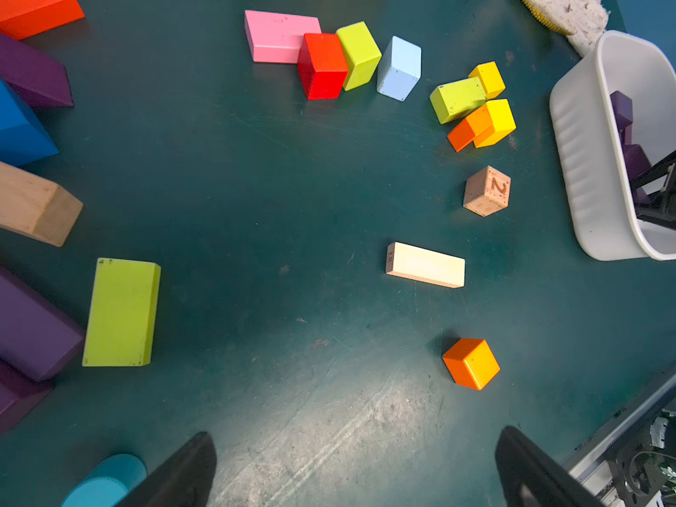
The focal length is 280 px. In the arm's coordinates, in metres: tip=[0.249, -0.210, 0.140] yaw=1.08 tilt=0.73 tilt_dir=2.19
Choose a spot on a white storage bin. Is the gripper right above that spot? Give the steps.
White storage bin: at (587, 176)
Going straight down, the gripper lands at: (291, 377)
Offset right in the picture ≈ 0.317 m
Offset up in the picture ≈ 0.192 m
Picture right, in the arm's axes = (cos(yaw), sin(yaw)) = (cos(1.08), sin(1.08)) = (0.471, 0.882)
Picture up, in the arm's axes = (-sin(yaw), cos(yaw)) = (-0.882, 0.471)
Move = offset right × picture right + offset up × picture up = 0.317 × (0.471, 0.882) + 0.192 × (-0.882, 0.471) = (-0.020, 0.370) m
New position = tip + move = (0.249, -0.210) + (-0.020, 0.370) = (0.229, 0.160) m
Distance to move = √((-0.020)² + 0.370²) = 0.371 m
Lined up (within 0.02 m)? 0.371 ≥ 0.02, so no
